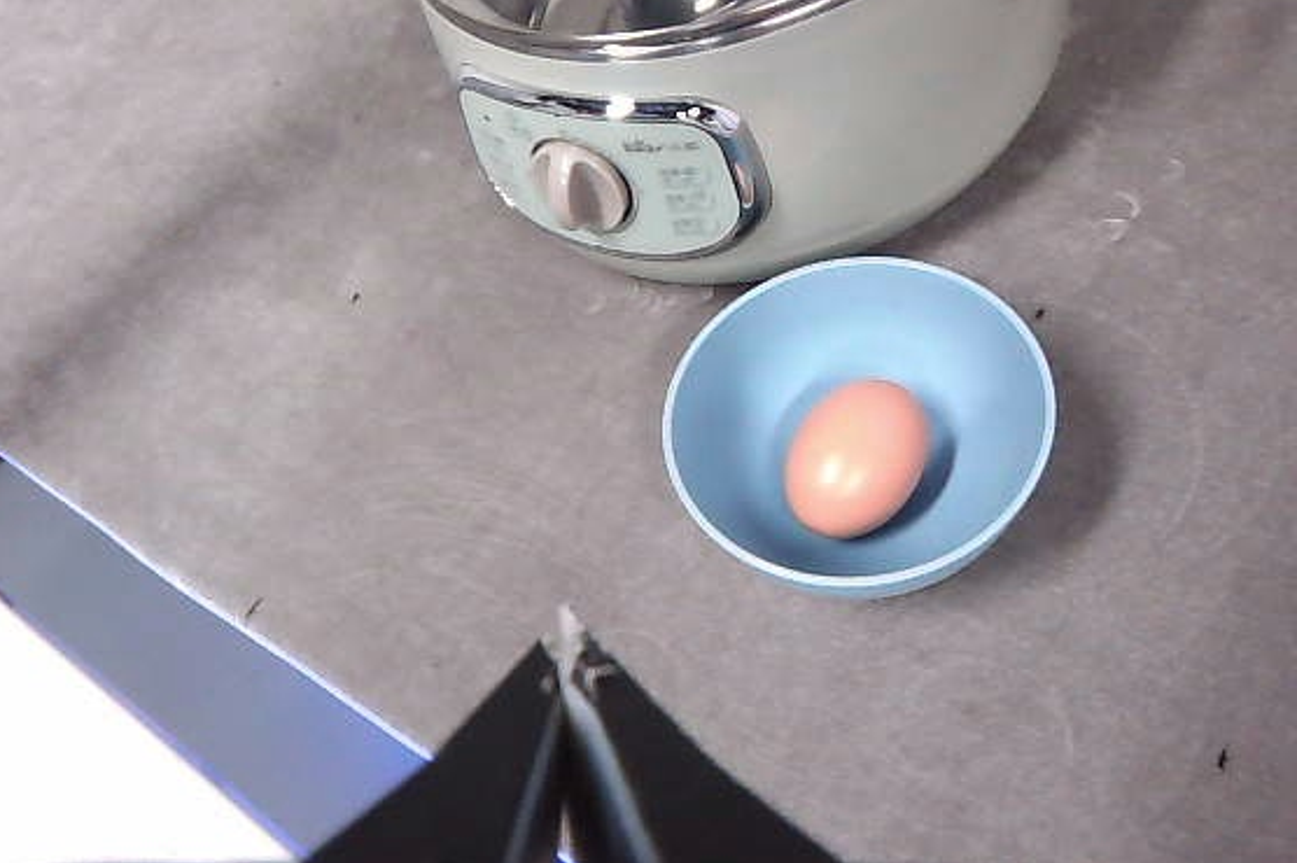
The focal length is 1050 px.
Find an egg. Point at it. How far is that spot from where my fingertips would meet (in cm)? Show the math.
Where the fingertips would meet: pixel (568, 663), depth: about 13.4 cm
Egg: pixel (859, 451), depth: about 34.4 cm
Ahead = object depth - fingertip depth = 34.4 - 13.4 = 21.0 cm
Right of the fingertips: about 9.5 cm
Down from the fingertips: about -2.9 cm
Distance = sqrt(ahead^2 + right^2 + down^2) = sqrt(21.0^2 + 9.5^2 + (-2.9)^2) = 23.2 cm
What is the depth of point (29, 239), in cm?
60.2
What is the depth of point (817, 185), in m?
0.362
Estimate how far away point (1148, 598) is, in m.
0.333
